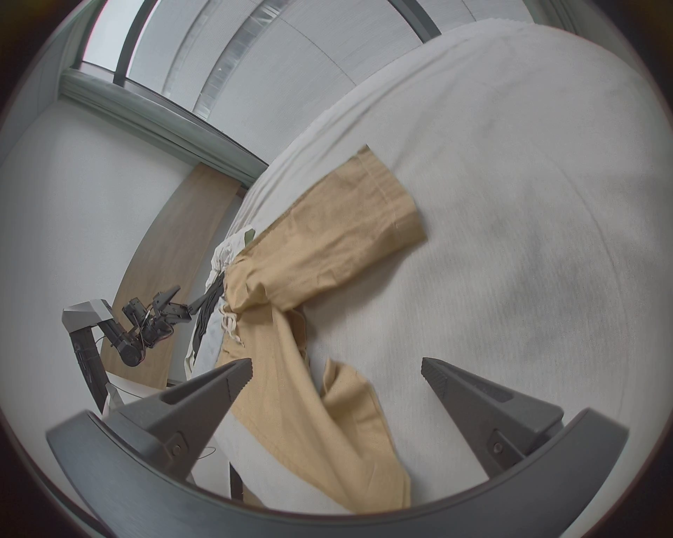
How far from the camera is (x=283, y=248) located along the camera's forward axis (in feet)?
1.034

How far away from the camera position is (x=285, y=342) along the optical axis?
0.181m

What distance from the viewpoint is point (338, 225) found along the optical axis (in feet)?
0.753

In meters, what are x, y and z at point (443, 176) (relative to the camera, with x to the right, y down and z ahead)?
(0.103, -0.090, 0.147)

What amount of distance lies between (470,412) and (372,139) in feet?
1.204

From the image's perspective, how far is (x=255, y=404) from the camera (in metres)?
0.214

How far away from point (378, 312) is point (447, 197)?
11.7cm

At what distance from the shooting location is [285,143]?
111.7 cm

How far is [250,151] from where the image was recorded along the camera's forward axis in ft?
3.828

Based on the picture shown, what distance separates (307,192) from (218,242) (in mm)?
1071

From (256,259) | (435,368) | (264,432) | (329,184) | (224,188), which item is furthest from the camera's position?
(224,188)

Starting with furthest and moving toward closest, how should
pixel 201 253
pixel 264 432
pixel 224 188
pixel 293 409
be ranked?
pixel 224 188
pixel 201 253
pixel 264 432
pixel 293 409

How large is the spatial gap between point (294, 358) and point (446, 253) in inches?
6.46

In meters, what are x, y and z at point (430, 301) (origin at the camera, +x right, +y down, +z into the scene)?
(0.067, 0.022, 0.119)

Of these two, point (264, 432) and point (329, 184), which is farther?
point (329, 184)

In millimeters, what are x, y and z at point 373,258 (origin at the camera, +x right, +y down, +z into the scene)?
(31, -10, 150)

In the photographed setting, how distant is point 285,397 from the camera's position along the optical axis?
0.173 meters

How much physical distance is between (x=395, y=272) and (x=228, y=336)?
1.286 feet

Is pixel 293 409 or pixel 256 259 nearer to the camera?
pixel 293 409

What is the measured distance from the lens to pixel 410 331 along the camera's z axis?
0.121 meters

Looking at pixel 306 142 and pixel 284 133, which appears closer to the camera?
pixel 306 142

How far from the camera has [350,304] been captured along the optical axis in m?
0.174

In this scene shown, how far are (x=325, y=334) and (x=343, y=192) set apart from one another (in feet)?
0.640
